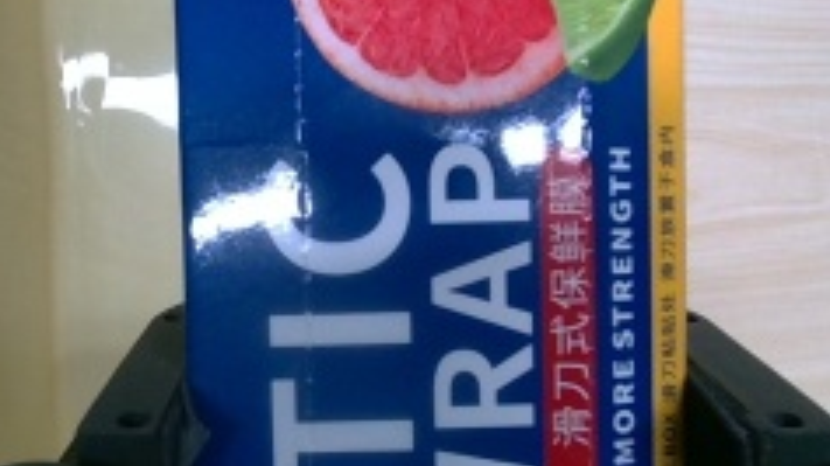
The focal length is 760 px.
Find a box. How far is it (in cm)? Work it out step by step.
Location: (432, 33)
Endpoints: (191, 305), (682, 299)
Size in pixels = sqrt((682 - 191)^2 + (305 - 299)^2) = 491 px
True size ≈ 5.2 cm
Depth = focal length * true size / size in pixels = 760 * 5.2 / 491 = 8.0 cm
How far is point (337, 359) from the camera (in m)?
0.080
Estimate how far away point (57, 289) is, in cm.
32.3
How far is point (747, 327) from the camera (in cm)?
38.9
